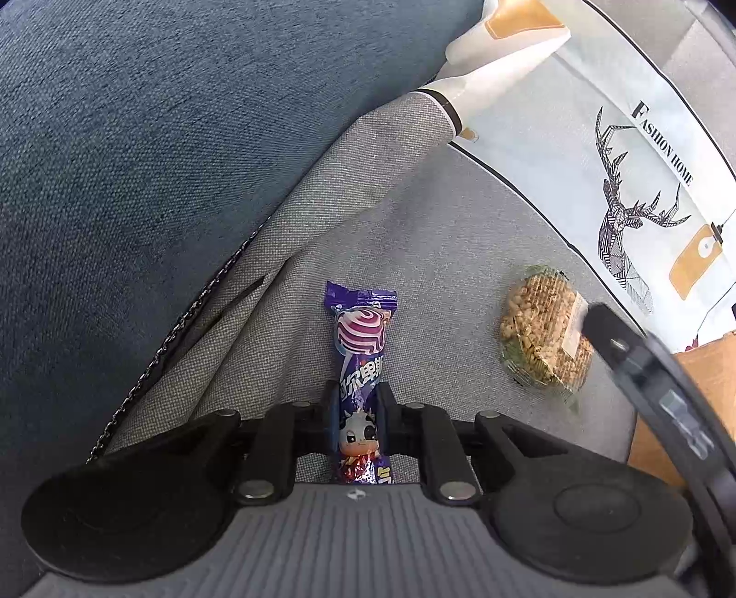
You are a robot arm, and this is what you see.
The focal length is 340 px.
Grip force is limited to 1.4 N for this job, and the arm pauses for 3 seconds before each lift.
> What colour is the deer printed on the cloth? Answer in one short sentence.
The printed deer is black.
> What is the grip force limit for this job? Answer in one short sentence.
The grip force limit is 1.4 N.
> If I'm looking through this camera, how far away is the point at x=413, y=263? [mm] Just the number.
212
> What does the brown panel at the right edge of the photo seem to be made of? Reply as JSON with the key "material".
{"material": "cardboard"}
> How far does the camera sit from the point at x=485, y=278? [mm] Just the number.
227
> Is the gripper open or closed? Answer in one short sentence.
The gripper is mostly closed, with only a narrow gap between its fingers.
